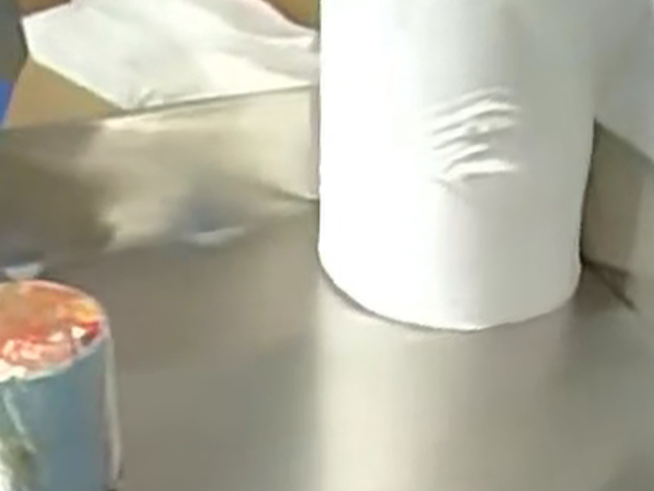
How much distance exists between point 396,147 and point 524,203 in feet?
0.271

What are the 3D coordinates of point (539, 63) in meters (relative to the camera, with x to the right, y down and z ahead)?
(0.116, -0.100, 0.690)

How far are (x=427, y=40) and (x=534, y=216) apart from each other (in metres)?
0.136

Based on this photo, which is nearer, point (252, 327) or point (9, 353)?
point (9, 353)

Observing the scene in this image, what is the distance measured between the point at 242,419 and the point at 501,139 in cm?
32.9

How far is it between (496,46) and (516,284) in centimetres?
16.8

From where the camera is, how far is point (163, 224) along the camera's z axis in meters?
0.873

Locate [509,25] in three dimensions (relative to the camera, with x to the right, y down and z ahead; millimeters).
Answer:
(99, -119, 680)

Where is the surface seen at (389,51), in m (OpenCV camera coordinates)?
(0.035, -0.108, 0.710)

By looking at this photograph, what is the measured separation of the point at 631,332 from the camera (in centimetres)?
78.4

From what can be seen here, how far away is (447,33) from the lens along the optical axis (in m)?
0.677

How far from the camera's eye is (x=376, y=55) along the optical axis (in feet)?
2.393

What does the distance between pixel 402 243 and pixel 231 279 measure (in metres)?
0.162

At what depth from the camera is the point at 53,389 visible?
583mm

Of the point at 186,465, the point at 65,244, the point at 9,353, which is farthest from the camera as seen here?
the point at 186,465

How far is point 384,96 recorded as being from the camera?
0.731m

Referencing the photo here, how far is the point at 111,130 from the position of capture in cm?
84.5

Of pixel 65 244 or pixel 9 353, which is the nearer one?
pixel 9 353

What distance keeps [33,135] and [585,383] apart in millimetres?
400

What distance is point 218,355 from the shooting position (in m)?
0.906

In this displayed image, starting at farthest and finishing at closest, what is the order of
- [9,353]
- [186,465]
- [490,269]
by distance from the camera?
1. [186,465]
2. [490,269]
3. [9,353]

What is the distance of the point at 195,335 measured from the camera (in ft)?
2.945

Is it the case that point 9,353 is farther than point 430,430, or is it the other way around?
point 430,430
